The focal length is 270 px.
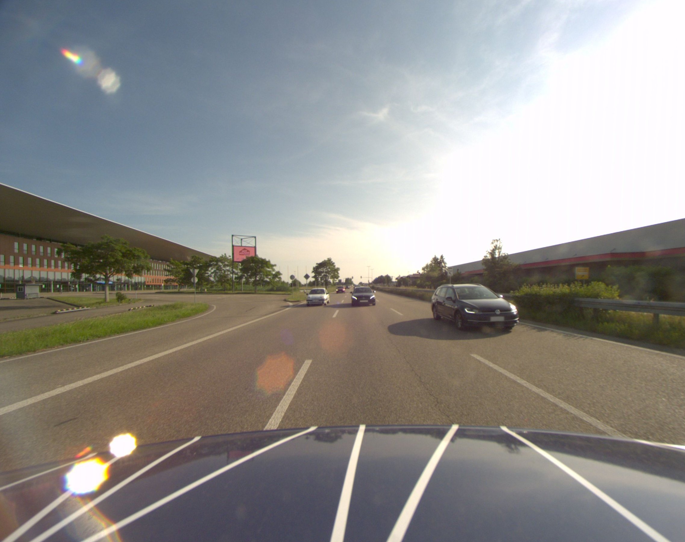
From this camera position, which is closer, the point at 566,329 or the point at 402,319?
the point at 566,329

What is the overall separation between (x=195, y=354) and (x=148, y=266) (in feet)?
133

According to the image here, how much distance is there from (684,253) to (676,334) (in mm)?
40416

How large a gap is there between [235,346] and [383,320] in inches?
262

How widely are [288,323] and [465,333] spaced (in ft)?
25.5

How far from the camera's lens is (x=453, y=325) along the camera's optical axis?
10.1m

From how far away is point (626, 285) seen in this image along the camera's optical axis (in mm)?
26866

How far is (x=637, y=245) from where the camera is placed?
35099 millimetres

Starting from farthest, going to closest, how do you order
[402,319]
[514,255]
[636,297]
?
[514,255] → [636,297] → [402,319]

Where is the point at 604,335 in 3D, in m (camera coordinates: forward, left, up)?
(6.76, -7.07, -1.72)

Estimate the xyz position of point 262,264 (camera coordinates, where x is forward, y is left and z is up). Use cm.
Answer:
(6682, 1855, 126)

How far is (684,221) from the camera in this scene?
29774 millimetres

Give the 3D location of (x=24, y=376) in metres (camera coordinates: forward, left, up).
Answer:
(6.27, 6.75, -2.27)

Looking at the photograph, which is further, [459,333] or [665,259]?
[665,259]

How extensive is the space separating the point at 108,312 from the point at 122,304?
6.58 metres

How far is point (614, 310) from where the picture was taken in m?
7.43

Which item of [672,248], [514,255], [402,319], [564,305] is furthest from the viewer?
[514,255]

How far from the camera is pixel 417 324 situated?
36.1 feet

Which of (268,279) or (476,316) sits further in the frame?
(268,279)

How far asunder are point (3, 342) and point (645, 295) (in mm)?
44127

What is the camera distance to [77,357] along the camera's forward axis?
26.2 ft

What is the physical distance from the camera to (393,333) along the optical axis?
9.14 meters

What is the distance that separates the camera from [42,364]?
24.0 feet
